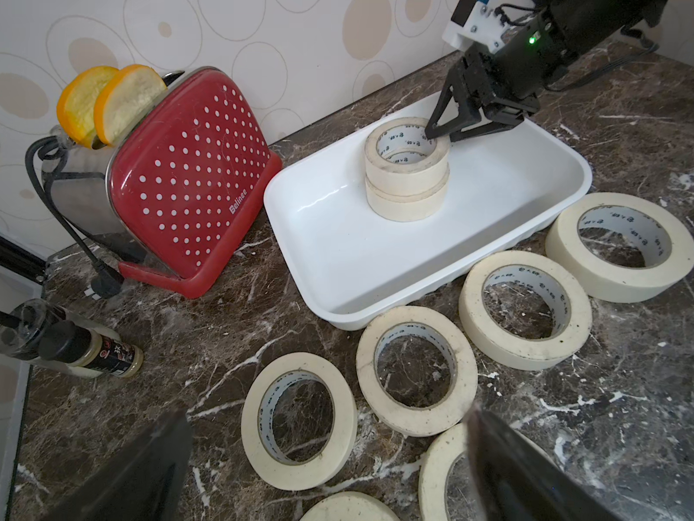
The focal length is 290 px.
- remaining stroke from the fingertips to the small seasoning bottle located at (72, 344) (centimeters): 17.8
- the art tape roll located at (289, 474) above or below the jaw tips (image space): below
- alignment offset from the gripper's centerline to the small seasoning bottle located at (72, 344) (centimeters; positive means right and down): (-27.3, 12.8)
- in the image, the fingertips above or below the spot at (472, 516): above
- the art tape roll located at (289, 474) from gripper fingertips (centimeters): 21.8
